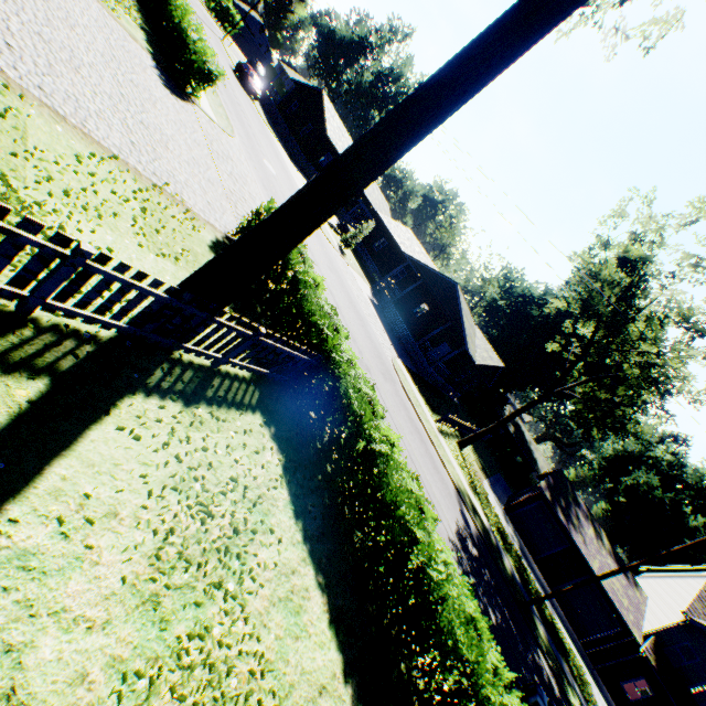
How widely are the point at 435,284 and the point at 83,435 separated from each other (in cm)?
3004

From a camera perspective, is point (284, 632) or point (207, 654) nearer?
point (207, 654)

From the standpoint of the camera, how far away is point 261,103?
4116 centimetres

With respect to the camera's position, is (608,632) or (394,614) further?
(608,632)

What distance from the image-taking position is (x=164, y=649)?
3.65 m

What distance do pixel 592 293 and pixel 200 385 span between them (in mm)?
21049

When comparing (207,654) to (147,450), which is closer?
(207,654)

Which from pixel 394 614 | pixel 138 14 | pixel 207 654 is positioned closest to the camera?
pixel 207 654

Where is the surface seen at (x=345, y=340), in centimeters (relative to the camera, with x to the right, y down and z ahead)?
(-19, -34, 935)

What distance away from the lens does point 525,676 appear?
39.8 ft

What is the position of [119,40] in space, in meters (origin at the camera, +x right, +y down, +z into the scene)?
(-8.28, -11.09, 12.52)

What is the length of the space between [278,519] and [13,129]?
7874mm

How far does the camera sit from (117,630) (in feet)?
11.2

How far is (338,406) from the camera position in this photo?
26.3 ft

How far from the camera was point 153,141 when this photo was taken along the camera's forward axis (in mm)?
10273

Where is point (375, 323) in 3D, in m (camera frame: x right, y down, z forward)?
(1.61, -2.08, 25.14)

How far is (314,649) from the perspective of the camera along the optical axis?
17.3 feet

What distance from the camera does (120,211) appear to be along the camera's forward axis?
7102mm

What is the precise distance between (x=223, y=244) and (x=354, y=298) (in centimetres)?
1399

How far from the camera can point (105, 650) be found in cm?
325

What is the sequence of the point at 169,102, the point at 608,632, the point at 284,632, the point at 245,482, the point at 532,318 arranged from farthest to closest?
the point at 532,318, the point at 608,632, the point at 169,102, the point at 245,482, the point at 284,632

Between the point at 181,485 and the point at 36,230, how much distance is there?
345 centimetres

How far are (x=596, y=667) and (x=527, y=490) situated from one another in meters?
12.9
